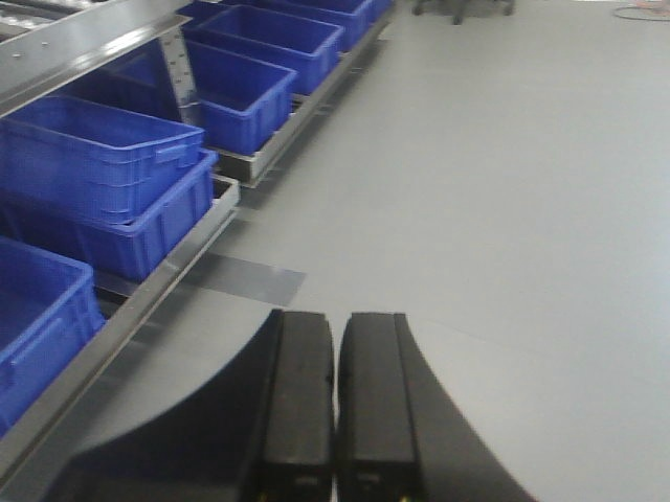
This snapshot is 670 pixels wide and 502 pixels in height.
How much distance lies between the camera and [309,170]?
6.671ft

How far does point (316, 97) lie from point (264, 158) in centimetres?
47.3

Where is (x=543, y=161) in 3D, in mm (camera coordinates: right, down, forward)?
(815, -247, 1923)

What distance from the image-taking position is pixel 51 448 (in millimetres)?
1147

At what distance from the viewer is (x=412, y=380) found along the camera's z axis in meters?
0.099

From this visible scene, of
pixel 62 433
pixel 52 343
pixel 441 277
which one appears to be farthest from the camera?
pixel 441 277

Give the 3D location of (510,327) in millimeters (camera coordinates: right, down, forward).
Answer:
(474, 250, 1315)

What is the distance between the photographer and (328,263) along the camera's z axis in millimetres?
1586

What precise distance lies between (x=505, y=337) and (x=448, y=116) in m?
1.266

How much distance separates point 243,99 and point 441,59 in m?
1.432

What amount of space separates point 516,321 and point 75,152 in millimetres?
1105

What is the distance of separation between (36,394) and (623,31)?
3294 mm

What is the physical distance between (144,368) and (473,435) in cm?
135.4

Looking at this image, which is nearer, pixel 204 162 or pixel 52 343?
pixel 52 343

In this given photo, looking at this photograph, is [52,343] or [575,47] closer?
[52,343]

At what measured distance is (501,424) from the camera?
1.110m

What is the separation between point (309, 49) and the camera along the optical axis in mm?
2188

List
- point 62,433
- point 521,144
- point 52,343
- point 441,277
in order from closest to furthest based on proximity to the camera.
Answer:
point 52,343 < point 62,433 < point 441,277 < point 521,144

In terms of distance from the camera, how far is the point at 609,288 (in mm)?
1391

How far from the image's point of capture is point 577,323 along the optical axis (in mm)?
1304

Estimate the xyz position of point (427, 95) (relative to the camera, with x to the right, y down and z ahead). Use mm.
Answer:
(505, -635, 2488)

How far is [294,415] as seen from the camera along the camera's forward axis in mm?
90

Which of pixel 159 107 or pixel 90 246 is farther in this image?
pixel 159 107
